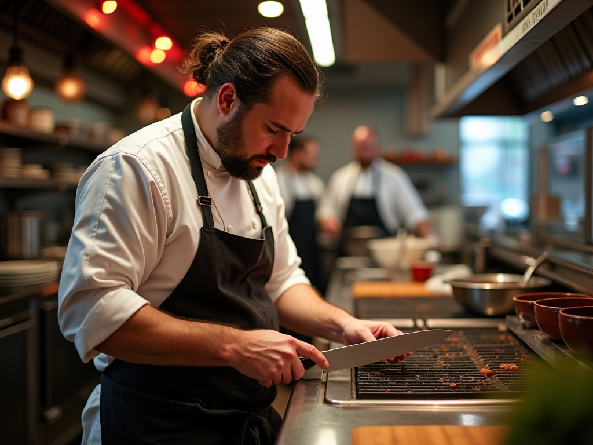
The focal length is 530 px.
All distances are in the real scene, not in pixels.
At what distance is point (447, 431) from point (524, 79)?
170 cm

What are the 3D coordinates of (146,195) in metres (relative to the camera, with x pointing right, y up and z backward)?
(-0.31, 0.06, -1.10)

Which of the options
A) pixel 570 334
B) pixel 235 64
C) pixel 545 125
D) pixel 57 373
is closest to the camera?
pixel 570 334

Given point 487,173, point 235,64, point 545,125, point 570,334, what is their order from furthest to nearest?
point 487,173, point 545,125, point 235,64, point 570,334

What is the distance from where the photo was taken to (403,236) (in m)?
2.81

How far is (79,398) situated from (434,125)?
5693 millimetres

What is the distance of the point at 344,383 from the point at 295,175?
14.5ft

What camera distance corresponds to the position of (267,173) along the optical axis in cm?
162

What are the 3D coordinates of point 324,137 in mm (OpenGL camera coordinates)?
(382, 1179, -7301)

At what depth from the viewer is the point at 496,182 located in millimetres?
9141

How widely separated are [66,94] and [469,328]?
8.44 ft

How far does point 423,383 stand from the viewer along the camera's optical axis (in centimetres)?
110

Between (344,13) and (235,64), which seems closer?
(235,64)

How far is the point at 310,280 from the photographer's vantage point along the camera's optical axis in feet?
15.0

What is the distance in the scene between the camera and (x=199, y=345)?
1.03 meters

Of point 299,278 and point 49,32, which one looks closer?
point 299,278

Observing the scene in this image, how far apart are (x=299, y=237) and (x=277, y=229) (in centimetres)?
331

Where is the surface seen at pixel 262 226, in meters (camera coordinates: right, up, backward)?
(-0.09, -0.01, -1.43)

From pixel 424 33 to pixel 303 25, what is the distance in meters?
0.55

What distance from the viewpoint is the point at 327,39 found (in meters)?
2.60

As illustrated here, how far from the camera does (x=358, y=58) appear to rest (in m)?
2.57

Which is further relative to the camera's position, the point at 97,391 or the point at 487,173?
the point at 487,173

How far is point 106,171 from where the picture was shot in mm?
1084
